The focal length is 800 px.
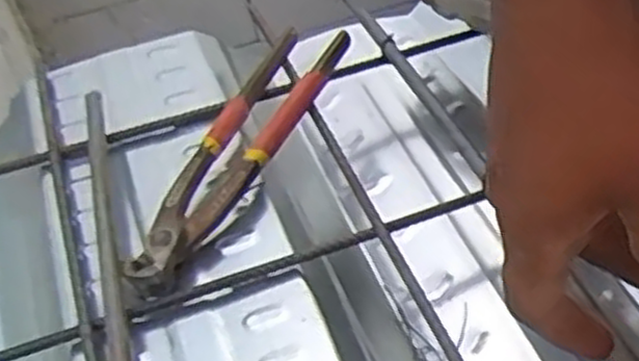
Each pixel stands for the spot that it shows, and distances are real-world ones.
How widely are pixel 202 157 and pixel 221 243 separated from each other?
5.7 cm

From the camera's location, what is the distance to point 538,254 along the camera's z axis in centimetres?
25.0

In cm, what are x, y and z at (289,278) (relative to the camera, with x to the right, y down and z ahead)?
(-1.6, 5.3, 43.5)

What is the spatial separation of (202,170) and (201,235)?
5.1 centimetres

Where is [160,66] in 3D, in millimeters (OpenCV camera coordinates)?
(-111, -80, 590)

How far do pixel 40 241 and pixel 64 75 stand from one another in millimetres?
125

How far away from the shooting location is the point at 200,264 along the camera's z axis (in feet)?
1.47

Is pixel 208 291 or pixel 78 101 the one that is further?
pixel 78 101

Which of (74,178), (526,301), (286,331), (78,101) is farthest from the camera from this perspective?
(78,101)

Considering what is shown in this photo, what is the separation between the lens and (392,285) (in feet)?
1.51

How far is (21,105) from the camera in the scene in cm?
61.2

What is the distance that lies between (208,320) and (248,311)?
0.071ft

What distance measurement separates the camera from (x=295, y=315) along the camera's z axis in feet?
1.34

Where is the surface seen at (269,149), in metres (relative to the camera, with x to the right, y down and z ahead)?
(-0.029, -0.018, 0.483)

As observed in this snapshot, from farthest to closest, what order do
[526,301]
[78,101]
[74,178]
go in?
1. [78,101]
2. [74,178]
3. [526,301]

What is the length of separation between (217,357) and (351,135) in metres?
0.24

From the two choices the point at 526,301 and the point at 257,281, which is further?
the point at 257,281

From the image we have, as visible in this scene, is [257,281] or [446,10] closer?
[257,281]

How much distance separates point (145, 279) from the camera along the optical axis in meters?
0.41

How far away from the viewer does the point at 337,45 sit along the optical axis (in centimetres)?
52.8

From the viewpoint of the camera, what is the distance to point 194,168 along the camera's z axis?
1.563 feet

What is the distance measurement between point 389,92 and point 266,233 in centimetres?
19.3

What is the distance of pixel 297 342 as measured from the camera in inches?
15.60
